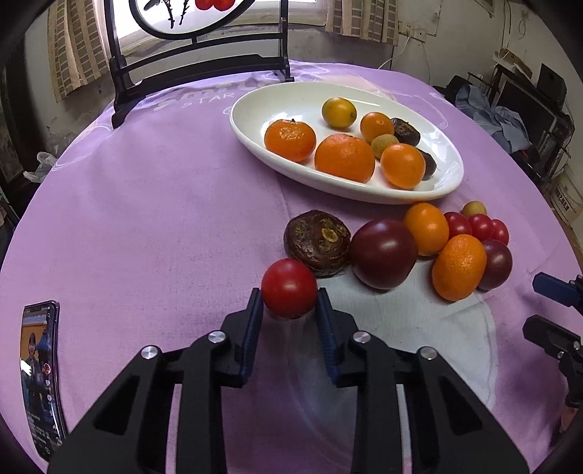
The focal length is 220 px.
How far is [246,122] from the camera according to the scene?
0.201m

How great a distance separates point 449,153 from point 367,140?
0.101 metres

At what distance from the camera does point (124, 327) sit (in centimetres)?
10.8

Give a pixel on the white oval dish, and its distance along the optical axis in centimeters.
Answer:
(255, 109), 22.3 centimeters

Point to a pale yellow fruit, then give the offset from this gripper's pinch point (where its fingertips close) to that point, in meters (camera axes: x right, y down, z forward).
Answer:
[474, 209], offset (0.170, -0.063, 0.020)

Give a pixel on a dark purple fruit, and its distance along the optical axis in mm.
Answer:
[384,253], 109 mm

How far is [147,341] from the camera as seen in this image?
0.346 feet

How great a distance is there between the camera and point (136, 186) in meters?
0.179

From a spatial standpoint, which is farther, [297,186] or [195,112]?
[195,112]

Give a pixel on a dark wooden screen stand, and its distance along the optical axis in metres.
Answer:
[197, 69], 0.319 metres

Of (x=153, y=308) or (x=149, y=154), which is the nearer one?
(x=153, y=308)

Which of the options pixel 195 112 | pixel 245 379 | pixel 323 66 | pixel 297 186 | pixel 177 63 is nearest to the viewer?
pixel 245 379

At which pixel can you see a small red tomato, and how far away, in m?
(289, 288), 0.104 m

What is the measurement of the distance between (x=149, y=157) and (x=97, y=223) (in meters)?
0.097

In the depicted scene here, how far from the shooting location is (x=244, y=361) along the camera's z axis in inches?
2.80

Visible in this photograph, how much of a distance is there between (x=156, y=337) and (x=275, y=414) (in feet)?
0.265

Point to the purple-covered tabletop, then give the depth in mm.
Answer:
(146, 219), 157 mm

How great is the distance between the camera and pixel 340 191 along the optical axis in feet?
0.462

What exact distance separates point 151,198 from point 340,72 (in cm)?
45.8

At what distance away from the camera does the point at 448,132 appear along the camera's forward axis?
26.6 cm

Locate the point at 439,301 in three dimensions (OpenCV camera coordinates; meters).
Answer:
(0.103, 0.042, 0.123)

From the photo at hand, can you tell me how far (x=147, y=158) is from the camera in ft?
0.674

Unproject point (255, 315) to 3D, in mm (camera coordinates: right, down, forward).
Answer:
(-15, 34, 96)
